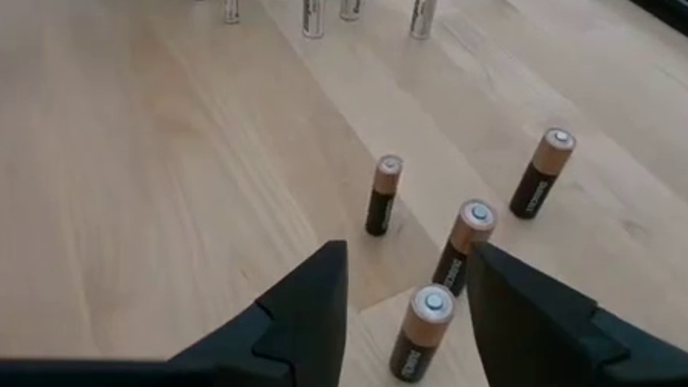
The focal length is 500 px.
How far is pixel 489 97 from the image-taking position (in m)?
0.293

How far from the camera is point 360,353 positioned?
18.5 cm

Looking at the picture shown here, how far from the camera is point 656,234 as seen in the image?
9.23 inches

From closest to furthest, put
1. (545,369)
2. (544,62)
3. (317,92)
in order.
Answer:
(545,369)
(317,92)
(544,62)

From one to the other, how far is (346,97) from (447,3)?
0.141 metres

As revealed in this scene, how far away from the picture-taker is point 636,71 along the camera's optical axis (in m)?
0.327

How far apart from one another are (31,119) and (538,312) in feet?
0.856

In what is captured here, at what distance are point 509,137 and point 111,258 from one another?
204mm

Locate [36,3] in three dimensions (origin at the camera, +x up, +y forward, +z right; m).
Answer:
(0.120, 0.316, -0.194)

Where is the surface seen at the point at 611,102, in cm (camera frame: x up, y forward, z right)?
(5.7, 30.2, 16.7)

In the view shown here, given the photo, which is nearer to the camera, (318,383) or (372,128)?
(318,383)

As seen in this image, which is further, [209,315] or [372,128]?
[372,128]

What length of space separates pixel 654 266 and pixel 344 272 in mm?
193

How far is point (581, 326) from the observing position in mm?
68

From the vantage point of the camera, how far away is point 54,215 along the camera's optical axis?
0.705 feet

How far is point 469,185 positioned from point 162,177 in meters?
0.146

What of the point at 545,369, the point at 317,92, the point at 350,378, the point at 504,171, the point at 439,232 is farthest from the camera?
the point at 317,92

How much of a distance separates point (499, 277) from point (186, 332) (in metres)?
0.135

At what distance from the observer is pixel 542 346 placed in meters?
0.071

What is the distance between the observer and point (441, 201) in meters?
0.237

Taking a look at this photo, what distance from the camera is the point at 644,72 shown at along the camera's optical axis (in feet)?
1.075

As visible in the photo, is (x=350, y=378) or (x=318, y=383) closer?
(x=318, y=383)

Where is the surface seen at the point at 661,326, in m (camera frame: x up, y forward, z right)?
(-0.055, 0.202, 0.131)
